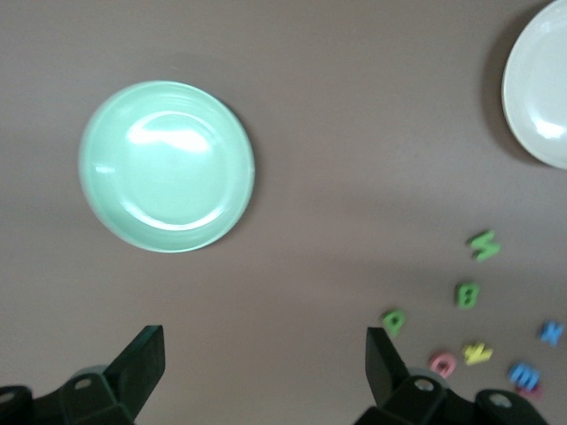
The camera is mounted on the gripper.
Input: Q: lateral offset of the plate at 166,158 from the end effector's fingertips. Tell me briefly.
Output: It comes to 137 mm to the left.
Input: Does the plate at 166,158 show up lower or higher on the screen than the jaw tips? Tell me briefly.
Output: In the image, the plate at 166,158 appears higher than the jaw tips.
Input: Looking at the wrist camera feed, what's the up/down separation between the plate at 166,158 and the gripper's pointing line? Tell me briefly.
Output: Jog 110 mm up.
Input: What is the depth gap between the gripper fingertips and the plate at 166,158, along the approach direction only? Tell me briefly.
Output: 264 mm forward.
